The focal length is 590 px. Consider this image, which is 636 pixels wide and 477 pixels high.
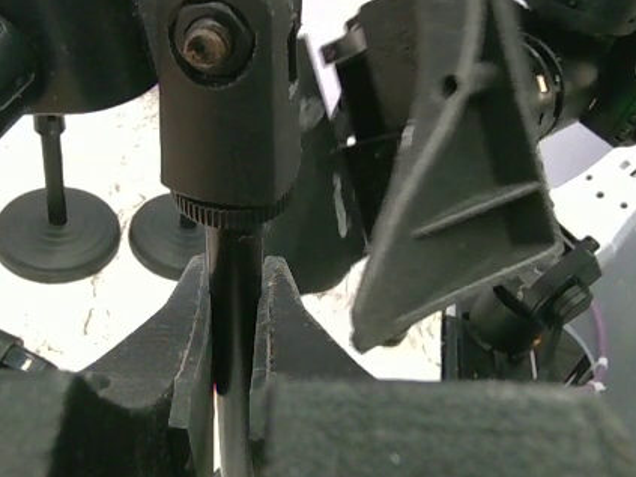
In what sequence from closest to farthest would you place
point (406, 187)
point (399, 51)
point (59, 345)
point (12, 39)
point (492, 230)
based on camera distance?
point (12, 39) → point (406, 187) → point (492, 230) → point (399, 51) → point (59, 345)

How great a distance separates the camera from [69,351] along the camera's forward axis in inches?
18.02

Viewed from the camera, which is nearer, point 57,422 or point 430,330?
point 57,422

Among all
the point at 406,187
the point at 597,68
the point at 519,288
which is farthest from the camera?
the point at 519,288

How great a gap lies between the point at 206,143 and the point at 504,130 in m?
0.131

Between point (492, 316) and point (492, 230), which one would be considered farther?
point (492, 316)

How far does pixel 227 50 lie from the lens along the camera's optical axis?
71 mm

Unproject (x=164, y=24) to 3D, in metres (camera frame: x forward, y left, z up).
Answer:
(0.070, 0.019, 0.026)

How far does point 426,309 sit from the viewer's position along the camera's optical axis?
6.97 inches

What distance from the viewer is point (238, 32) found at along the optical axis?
7.0 centimetres

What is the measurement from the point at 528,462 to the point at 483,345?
1.837 feet

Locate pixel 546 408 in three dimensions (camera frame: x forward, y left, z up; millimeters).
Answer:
(35, -13, -10)

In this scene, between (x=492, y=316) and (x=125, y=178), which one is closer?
(x=492, y=316)

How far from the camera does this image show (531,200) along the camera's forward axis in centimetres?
19.2

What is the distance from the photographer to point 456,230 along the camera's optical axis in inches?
7.30

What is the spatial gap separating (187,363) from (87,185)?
55.7cm

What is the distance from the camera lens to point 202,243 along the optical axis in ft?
1.818

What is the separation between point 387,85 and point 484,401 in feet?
0.667

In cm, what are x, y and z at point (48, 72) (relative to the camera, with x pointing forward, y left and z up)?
(7.9, 3.8, 2.3)

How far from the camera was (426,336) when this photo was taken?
1.889 feet

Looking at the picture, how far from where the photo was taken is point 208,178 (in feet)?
0.281

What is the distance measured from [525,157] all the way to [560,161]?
656 millimetres

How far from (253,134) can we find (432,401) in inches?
2.14
